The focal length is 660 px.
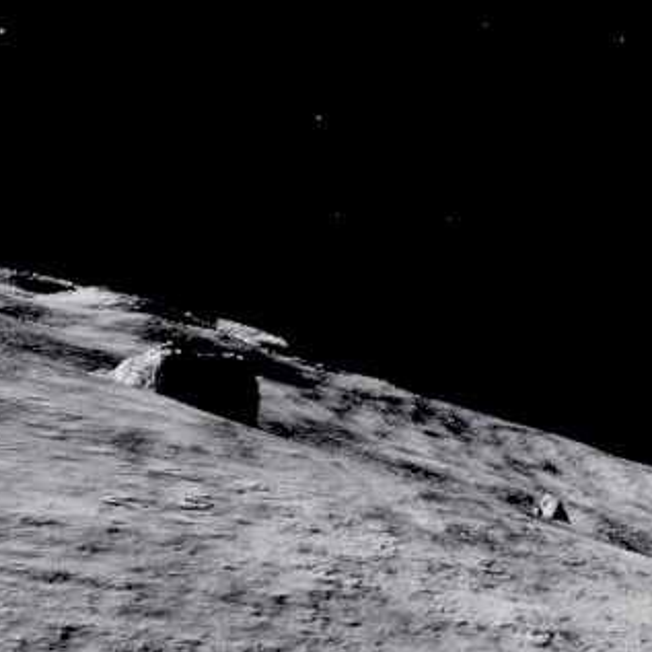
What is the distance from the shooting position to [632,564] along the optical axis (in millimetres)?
36761

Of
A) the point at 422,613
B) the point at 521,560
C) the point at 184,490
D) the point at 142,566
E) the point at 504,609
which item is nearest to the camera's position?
the point at 142,566

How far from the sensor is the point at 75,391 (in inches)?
1485

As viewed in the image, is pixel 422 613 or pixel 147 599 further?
pixel 422 613

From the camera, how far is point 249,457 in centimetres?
3404

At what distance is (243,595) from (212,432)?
1009 inches

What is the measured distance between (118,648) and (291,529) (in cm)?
1237

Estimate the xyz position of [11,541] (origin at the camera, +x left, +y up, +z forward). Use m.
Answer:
(6.34, -4.40, 12.05)

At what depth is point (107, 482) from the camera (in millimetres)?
19747

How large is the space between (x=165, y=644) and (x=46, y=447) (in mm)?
14009

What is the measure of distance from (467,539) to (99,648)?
22.7 meters

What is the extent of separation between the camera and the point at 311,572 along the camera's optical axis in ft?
56.3

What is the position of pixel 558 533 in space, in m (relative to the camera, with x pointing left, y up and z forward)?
(-12.79, -12.22, 40.62)

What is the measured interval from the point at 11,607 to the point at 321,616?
695 cm

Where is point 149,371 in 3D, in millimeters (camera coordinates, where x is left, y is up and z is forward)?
(15917, -4252, 56207)

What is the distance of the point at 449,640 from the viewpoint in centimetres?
1541

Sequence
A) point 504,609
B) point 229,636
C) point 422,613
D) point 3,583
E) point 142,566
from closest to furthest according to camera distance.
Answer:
point 3,583 < point 229,636 < point 142,566 < point 422,613 < point 504,609

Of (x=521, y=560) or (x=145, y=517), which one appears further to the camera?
(x=521, y=560)

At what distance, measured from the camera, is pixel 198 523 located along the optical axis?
18.4 metres

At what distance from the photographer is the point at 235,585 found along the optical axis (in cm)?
1415

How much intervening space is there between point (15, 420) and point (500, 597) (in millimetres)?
18717

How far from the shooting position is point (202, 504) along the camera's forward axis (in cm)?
2089
